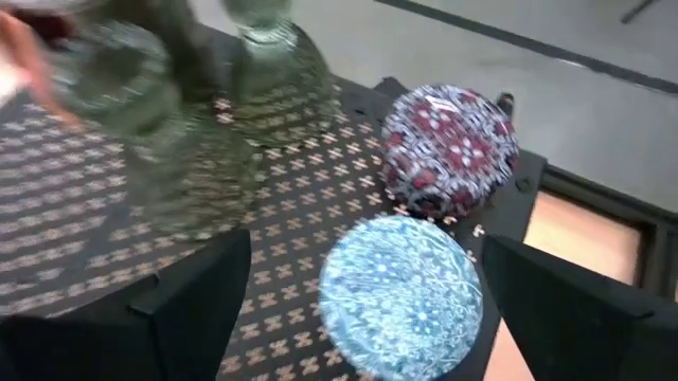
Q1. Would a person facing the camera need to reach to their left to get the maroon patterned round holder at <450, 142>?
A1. yes

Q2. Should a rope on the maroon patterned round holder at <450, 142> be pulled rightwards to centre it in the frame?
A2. no

